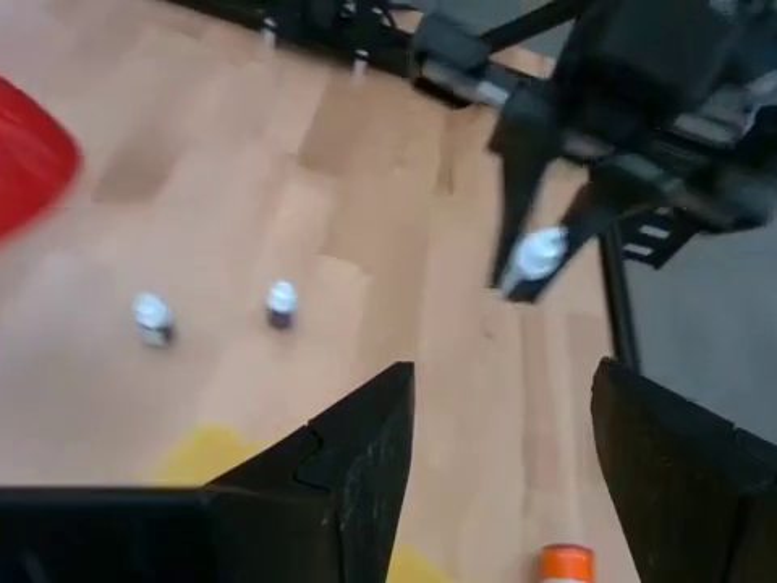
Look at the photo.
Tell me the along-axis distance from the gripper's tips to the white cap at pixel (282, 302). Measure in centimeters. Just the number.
26.0
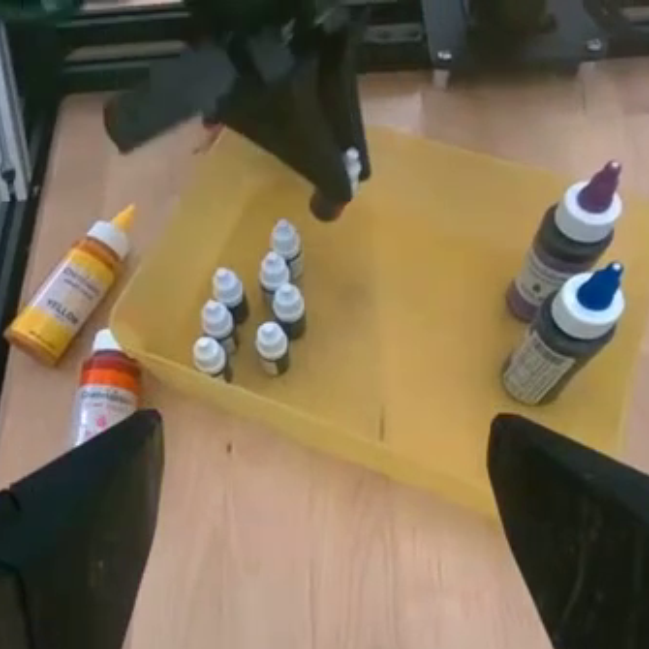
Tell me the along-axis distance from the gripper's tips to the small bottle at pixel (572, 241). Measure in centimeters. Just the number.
21.3
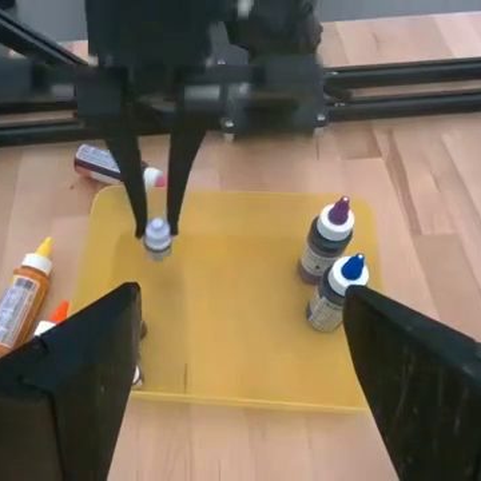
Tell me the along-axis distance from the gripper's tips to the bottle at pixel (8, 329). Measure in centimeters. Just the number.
23.0
